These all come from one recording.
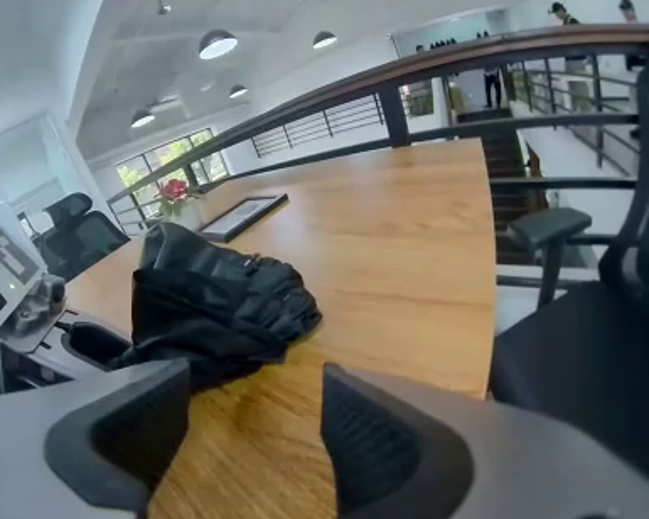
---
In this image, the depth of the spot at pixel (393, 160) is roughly 61.1cm.
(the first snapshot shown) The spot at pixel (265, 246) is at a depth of 40.5cm.
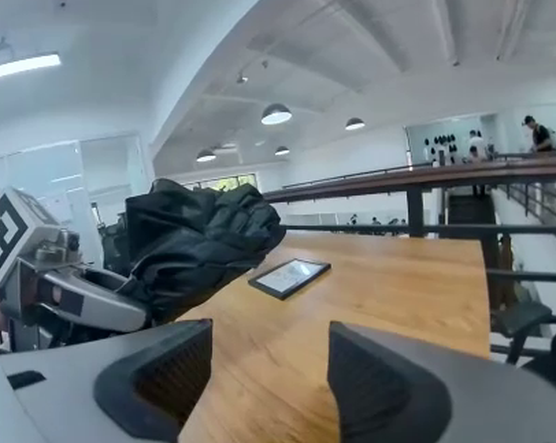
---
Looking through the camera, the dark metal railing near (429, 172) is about 67.4cm away.
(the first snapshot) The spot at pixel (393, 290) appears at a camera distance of 25.2cm.
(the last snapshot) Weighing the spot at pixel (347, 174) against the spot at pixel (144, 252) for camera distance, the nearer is the spot at pixel (144, 252).
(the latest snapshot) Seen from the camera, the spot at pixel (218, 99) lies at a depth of 408.1cm.
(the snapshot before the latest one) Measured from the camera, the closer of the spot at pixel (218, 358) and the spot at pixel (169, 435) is the spot at pixel (169, 435).
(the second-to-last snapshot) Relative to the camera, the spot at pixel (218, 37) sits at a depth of 217.1cm.
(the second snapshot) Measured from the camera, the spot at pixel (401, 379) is 5.0cm away.
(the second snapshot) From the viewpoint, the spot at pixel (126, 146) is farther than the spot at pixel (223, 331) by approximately 244.3cm.
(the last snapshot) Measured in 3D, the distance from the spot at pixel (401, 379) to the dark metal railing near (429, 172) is 85.1cm.
